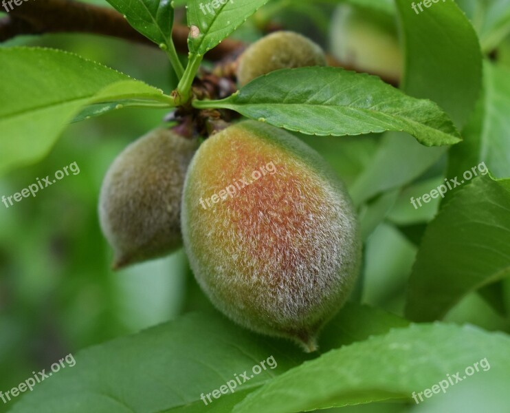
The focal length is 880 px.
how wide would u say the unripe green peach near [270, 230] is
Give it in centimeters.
2.8
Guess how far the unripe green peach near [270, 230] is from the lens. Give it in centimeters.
14.1
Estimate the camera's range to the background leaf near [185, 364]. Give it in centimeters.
16.1
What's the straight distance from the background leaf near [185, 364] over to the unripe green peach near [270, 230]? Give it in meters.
0.035
